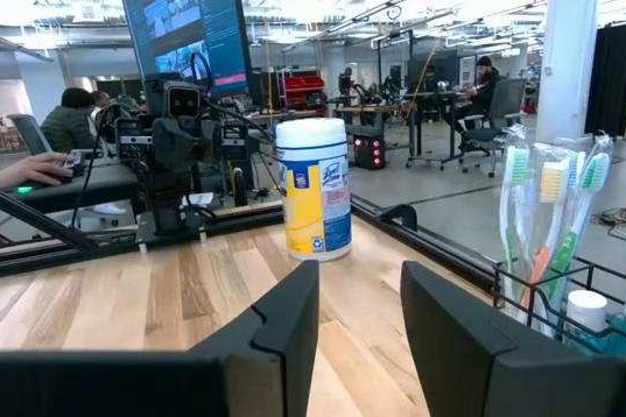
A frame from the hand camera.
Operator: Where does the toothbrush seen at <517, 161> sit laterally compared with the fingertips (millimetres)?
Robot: Right: 134 mm.
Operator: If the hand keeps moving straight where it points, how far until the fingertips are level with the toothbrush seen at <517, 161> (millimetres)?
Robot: Roughly 183 mm.
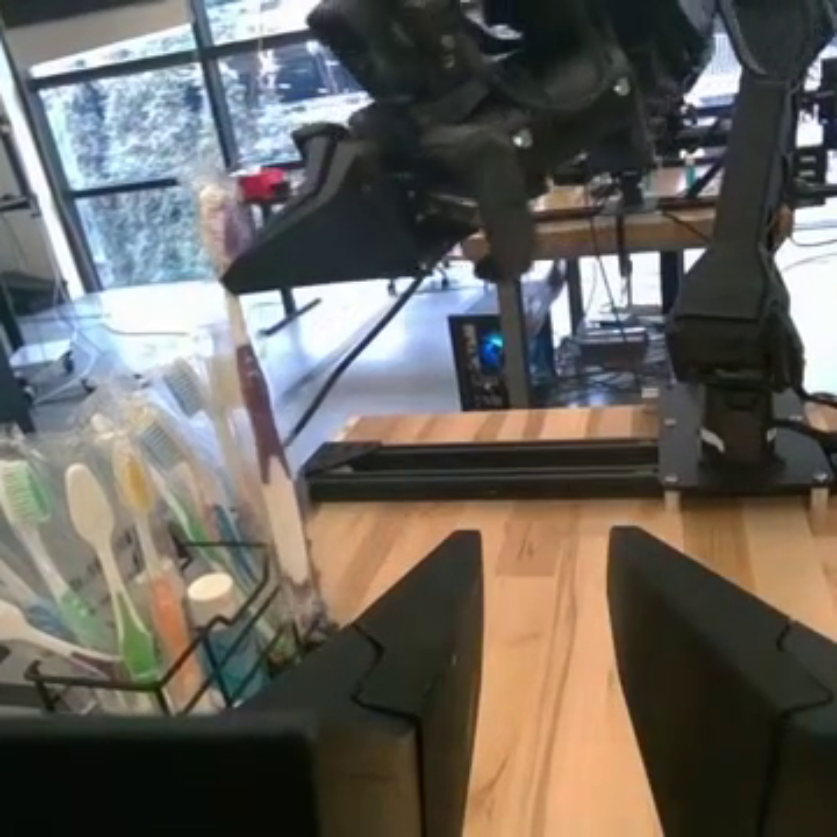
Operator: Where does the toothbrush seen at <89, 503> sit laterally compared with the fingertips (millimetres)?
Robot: Left: 171 mm.
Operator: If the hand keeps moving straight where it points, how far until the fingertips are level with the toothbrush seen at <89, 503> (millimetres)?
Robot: Roughly 178 mm.
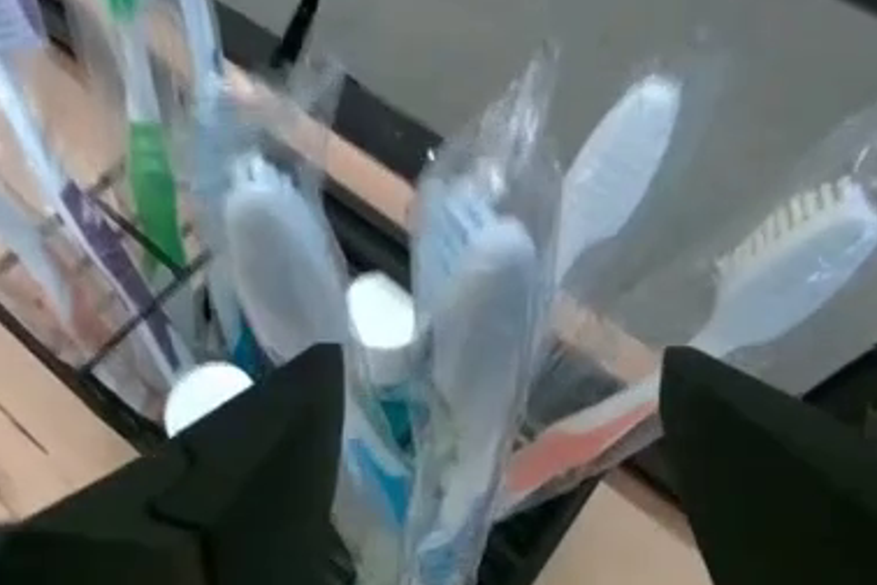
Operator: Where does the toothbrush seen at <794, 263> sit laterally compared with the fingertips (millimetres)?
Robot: Right: 49 mm.
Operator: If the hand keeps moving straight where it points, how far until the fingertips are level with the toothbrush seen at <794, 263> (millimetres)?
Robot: Roughly 19 mm.
